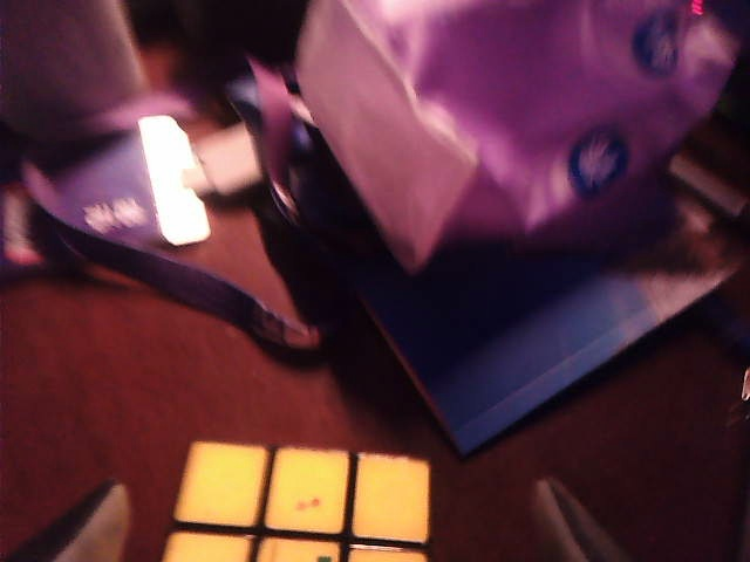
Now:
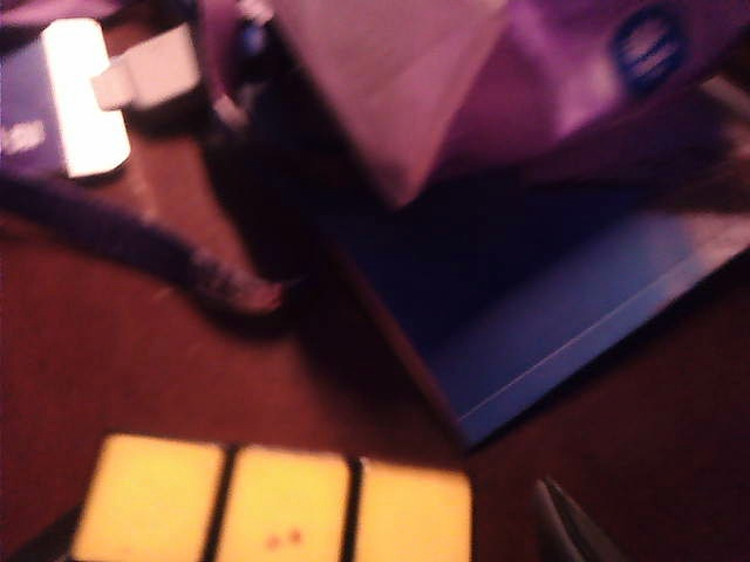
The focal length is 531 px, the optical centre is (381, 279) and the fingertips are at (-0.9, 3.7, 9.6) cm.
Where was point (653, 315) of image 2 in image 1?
[611, 356]
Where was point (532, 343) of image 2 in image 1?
[513, 376]
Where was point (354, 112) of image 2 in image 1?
[376, 203]
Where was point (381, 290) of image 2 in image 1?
[397, 333]
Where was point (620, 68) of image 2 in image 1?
[574, 176]
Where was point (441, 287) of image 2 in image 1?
[443, 332]
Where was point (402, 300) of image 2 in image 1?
[413, 341]
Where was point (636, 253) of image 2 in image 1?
[598, 307]
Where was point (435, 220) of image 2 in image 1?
[439, 281]
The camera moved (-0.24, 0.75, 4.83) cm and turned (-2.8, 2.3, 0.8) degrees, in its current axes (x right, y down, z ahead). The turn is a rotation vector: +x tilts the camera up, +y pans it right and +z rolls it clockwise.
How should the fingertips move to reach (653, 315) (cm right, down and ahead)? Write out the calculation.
Same point in image 1: (611, 356)
Lens distortion: small
Without the rotation = (611, 356) rotated by (2.8, -2.3, -0.8) degrees = (586, 326)
Parallax in x = 586 - 653 = -67 px
Pixels from centre = 586 - 381 = 205 px
Depth = (focal length × move right - pixels from centre × move ahead) / parallax = (531 × (-0.24) - 205 × 4.83) / (-67) = (-127.44 - 990.15) / (-67) = -1117.59 / (-67) = 16.7 cm
Right of the camera = (x - centre x) × depth / focal length = (653 - 381) × 16.7 / 531 = 8.6 cm
Down from the camera = (y - centre y) × depth / focal length = (315 - 279) × 16.7 / 531 = 1.1 cm
From the fingertips = (right, down, depth) - fingertips = (8.6, 1.1, 16.7) - (-0.9, 3.7, 9.6) = (9.5, -2.6, 7.1) cm
Would the fingertips close on that exact spot? no
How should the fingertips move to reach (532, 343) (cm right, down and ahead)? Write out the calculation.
Same point in image 1: (513, 376)
Lens distortion: small
Without the rotation = (513, 376) rotated by (2.8, -2.3, -0.8) degrees = (491, 347)
Parallax in x = 491 - 532 = -41 px
Pixels from centre = 491 - 381 = 110 px
Depth = (focal length × move right - pixels from centre × move ahead) / parallax = (531 × (-0.24) - 110 × 4.83) / (-41) = (-127.44 - 531.3) / (-41) = -658.74 / (-41) = 16.1 cm
Right of the camera = (x - centre x) × depth / focal length = (532 - 381) × 16.1 / 531 = 4.6 cm
Down from the camera = (y - centre y) × depth / focal length = (343 - 279) × 16.1 / 531 = 1.9 cm
From the fingertips = (right, down, depth) - fingertips = (4.6, 1.9, 16.1) - (-0.9, 3.7, 9.6) = (5.5, -1.8, 6.5) cm
Would the fingertips close on that exact spot? no
